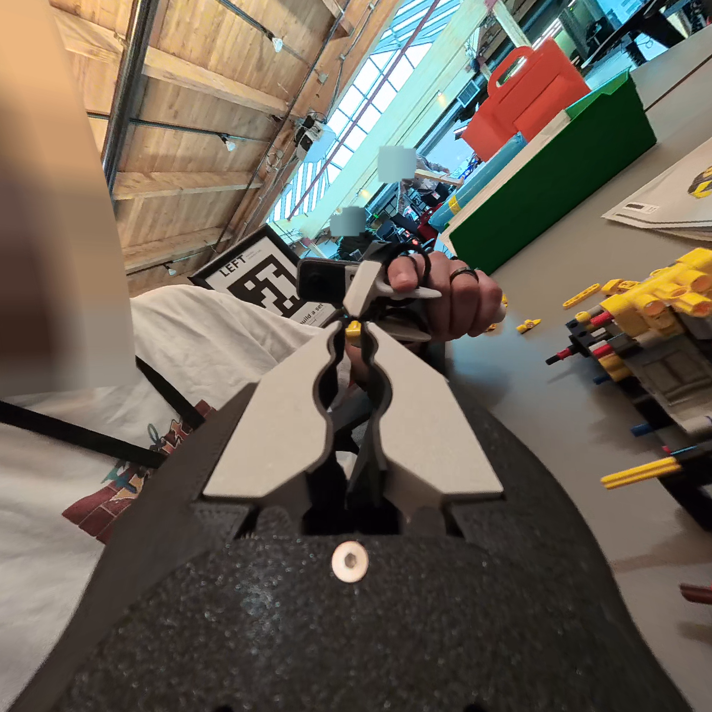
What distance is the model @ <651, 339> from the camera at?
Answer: Approximately 13.8 centimetres.
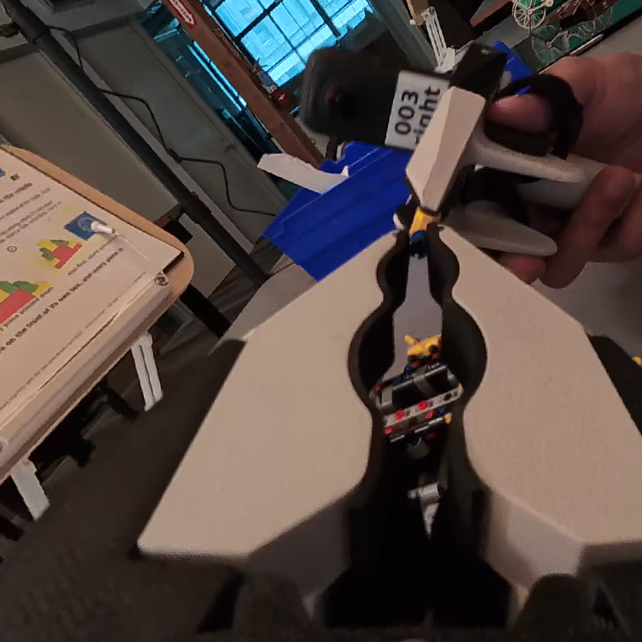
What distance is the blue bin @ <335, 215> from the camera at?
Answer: Approximately 57.3 centimetres.
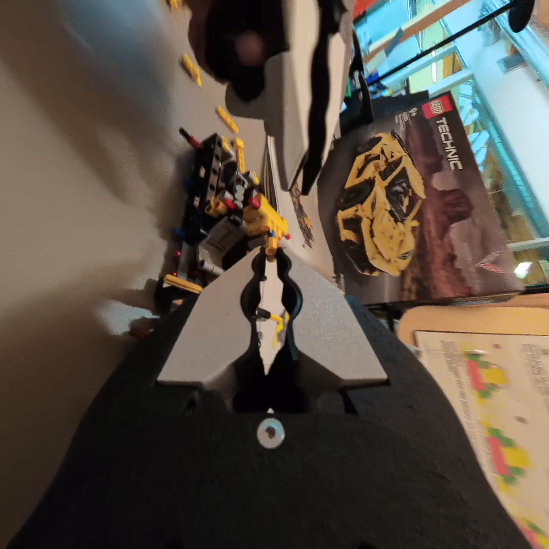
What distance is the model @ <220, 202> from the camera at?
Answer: Approximately 16.4 centimetres.
